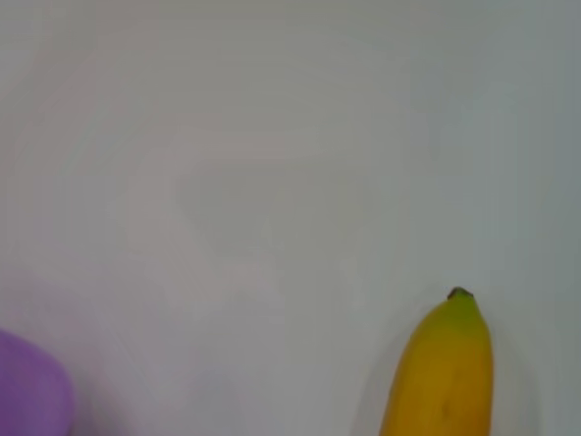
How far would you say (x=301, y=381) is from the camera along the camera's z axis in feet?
0.895

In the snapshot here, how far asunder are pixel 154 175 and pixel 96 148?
53 millimetres

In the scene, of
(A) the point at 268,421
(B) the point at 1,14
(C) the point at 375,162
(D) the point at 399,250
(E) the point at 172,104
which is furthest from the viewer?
(B) the point at 1,14

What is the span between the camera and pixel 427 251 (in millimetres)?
307

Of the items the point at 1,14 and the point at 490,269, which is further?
the point at 1,14

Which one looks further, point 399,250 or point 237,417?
point 399,250

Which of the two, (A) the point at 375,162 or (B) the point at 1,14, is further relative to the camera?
(B) the point at 1,14

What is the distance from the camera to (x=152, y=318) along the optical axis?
1.008 feet

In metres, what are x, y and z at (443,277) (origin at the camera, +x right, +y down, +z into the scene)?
(0.076, 0.030, 0.297)

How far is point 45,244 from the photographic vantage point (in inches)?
13.87

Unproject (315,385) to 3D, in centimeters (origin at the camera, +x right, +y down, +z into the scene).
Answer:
(1.1, 7.6, 27.1)

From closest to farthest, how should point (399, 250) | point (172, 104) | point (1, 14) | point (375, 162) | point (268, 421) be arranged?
point (268, 421), point (399, 250), point (375, 162), point (172, 104), point (1, 14)

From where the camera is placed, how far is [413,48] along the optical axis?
1.358 ft

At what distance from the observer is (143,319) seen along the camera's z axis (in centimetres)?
30.8

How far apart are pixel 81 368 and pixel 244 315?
84 mm

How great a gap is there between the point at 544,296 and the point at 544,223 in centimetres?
4.4

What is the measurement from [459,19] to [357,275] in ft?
0.738

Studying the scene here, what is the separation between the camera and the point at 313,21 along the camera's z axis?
0.453 m

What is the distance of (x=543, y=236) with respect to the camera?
0.996 feet

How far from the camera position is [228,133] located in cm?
39.0

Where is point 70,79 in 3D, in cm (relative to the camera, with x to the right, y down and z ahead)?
(-16.6, -10.5, 45.4)

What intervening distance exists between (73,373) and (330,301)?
131 mm

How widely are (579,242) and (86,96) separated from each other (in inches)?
13.32
